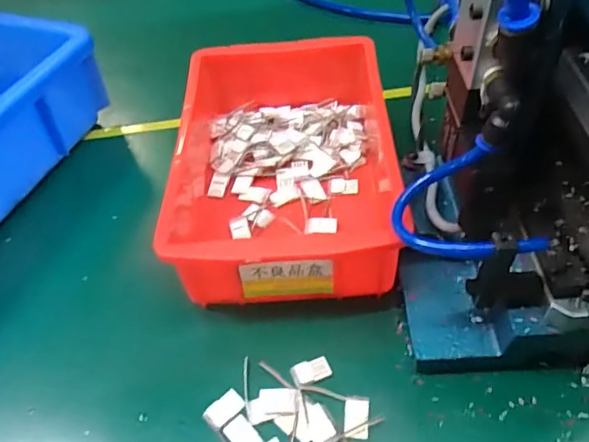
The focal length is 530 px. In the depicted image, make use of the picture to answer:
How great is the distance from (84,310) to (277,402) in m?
0.14

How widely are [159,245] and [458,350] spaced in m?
0.16

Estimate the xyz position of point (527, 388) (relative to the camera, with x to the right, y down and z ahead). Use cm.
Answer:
(11.8, 8.5, 26.6)

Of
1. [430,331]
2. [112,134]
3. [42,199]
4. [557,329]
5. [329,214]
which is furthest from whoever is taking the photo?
[112,134]

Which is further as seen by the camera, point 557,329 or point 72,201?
point 72,201

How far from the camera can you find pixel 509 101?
0.22 meters

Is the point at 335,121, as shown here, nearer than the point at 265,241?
No

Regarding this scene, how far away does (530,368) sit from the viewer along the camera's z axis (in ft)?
0.89

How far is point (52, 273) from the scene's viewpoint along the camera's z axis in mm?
339

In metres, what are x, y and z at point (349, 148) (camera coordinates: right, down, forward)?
(0.039, -0.053, 0.379)

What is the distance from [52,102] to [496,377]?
34.0 centimetres

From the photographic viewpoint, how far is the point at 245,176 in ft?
1.22

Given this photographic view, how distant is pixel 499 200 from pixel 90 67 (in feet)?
1.02

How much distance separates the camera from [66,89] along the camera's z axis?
38.5 cm

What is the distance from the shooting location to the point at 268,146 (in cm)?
38.4

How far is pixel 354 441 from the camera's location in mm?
255

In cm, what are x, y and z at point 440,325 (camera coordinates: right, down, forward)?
(7.7, 5.5, 27.7)

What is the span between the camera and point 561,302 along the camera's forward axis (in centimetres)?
24.5

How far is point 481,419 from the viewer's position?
258mm

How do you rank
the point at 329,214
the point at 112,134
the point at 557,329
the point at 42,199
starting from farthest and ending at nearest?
1. the point at 112,134
2. the point at 42,199
3. the point at 329,214
4. the point at 557,329

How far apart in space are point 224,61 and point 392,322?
0.23m

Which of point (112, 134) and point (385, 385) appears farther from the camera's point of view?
point (112, 134)

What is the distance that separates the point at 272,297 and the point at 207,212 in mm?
77
